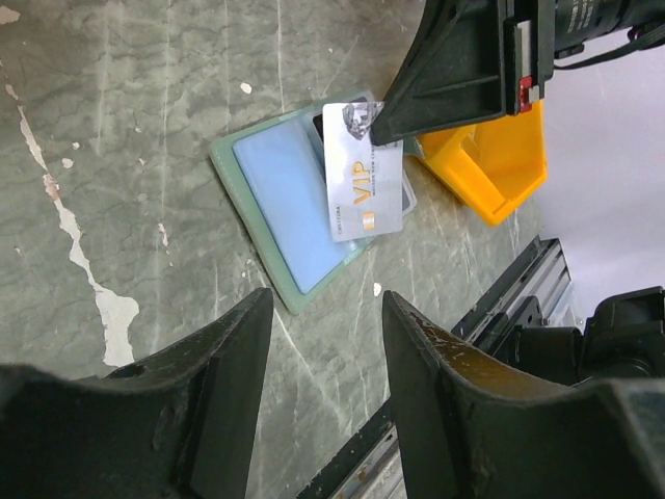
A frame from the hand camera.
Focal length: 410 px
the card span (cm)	8.5
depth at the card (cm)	26.1
